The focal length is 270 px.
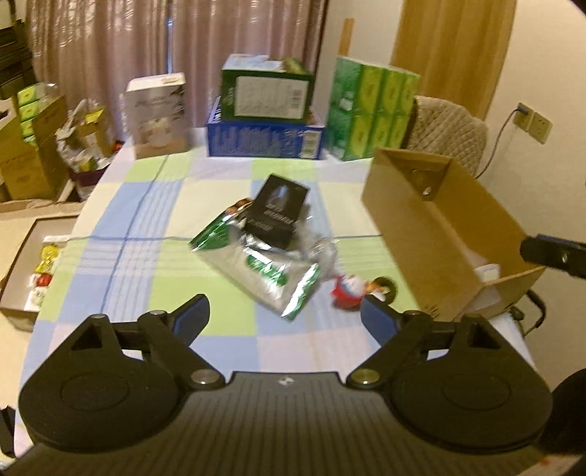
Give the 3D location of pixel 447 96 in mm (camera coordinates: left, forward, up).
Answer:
(-570, 761, 482)

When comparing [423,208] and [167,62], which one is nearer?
[423,208]

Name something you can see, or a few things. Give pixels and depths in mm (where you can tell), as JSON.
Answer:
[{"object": "white box", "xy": [156, 114], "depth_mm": 530}, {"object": "dark ring", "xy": [392, 288]}, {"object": "open cardboard box", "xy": [439, 234], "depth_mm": 332}, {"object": "green tissue pack", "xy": [370, 114], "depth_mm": 627}, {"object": "black product box", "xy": [278, 216], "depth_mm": 427}]

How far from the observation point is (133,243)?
40.8cm

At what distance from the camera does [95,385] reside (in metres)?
0.05

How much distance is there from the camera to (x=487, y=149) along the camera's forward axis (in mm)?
849

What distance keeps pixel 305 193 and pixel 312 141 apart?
0.693 feet

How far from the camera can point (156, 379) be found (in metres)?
0.05

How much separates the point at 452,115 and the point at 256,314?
0.91 m

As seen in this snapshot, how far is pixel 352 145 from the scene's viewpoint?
672mm

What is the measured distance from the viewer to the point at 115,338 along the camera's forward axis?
72 millimetres

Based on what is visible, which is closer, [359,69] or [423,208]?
[423,208]

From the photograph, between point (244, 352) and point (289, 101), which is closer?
point (244, 352)

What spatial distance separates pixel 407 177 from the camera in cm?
54.4

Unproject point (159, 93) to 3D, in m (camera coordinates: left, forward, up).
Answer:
(0.281, 0.501, 0.307)

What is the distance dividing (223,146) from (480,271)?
60.2 centimetres

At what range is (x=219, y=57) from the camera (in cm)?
127.7

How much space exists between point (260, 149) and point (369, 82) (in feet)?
1.03
